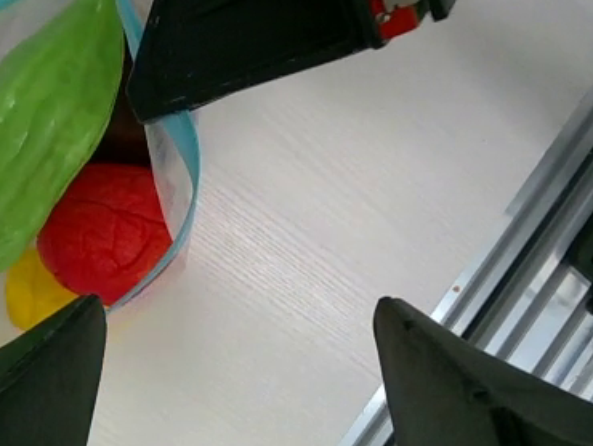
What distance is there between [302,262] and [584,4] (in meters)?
0.266

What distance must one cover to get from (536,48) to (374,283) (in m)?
0.194

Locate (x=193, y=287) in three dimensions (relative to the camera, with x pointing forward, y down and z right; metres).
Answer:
(0.376, 0.039, -0.063)

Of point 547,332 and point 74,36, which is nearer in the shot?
point 74,36

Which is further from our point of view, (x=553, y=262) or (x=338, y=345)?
(x=553, y=262)

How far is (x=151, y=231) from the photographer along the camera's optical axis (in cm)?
26.1

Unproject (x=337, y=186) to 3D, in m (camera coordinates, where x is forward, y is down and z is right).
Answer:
(0.398, -0.023, 0.025)

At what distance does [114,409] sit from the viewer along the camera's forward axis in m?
0.364

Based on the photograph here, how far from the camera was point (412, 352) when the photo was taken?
0.118m

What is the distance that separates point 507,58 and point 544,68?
1.12 inches

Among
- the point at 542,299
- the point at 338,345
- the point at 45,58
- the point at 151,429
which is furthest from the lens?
the point at 542,299

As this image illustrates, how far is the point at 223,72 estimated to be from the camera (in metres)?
0.173

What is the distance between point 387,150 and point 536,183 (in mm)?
114

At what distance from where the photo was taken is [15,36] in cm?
34.8

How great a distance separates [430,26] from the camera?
41.3 centimetres

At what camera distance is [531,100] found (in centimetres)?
43.3

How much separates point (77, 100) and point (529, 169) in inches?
12.38

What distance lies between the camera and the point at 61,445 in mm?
108

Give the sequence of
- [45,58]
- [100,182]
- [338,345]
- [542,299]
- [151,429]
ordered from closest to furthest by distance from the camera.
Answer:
[45,58] → [100,182] → [151,429] → [338,345] → [542,299]

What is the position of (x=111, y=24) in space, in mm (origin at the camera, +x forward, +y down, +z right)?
(237, -76, -71)

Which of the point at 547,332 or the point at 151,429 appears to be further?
the point at 547,332

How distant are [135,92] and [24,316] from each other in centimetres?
18.9

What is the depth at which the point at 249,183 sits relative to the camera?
384 millimetres
